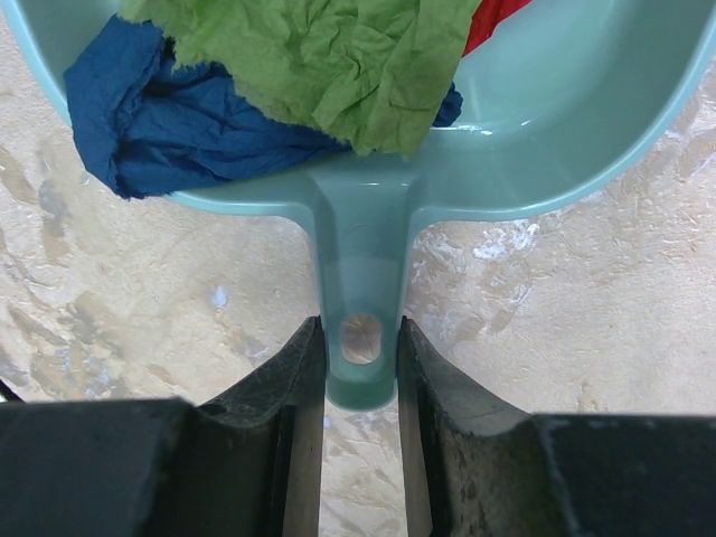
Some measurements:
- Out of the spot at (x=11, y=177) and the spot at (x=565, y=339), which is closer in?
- The spot at (x=11, y=177) is nearer.
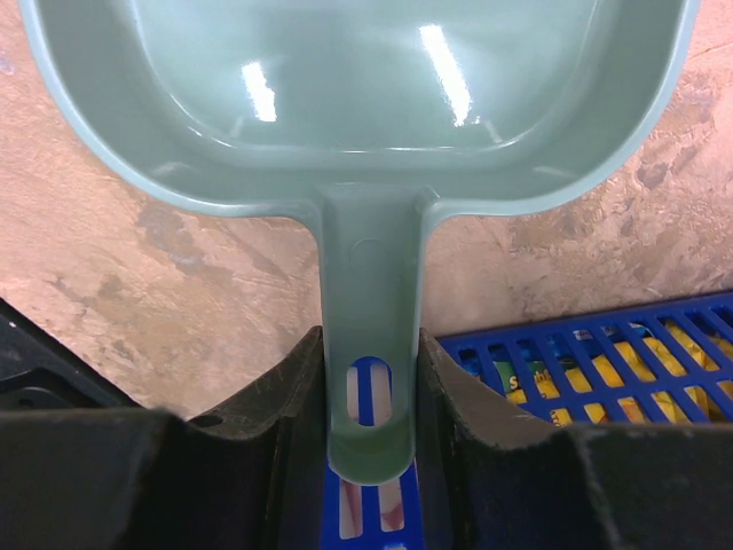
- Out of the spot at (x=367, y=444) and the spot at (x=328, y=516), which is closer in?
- The spot at (x=367, y=444) is nearer.
